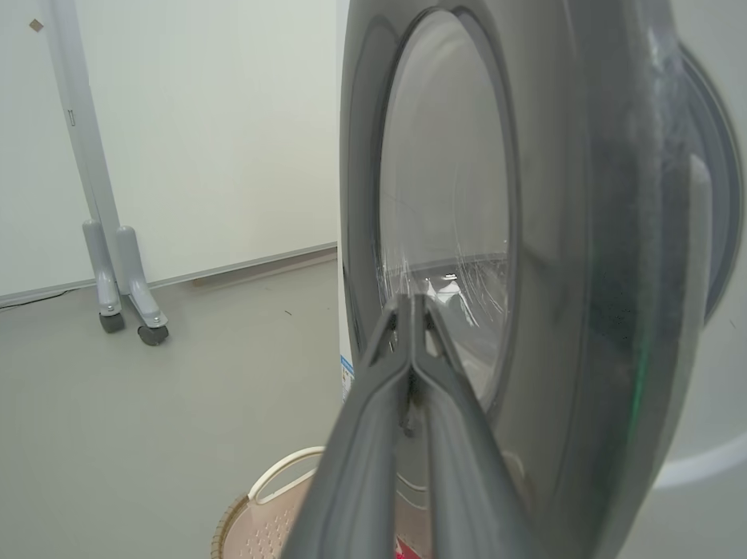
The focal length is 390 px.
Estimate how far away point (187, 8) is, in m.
0.89
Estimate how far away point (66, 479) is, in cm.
59.4
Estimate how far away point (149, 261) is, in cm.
103.4
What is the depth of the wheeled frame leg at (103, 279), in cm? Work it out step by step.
True size ≈ 27.8 cm
Opposite edges: (93, 219), (113, 331)
Apparent size = √((113 - 93)² + (331 - 219)²) = 114 px
Depth = focal length × true size / apparent size = 390 × 27.8 / 114 = 95.1 cm
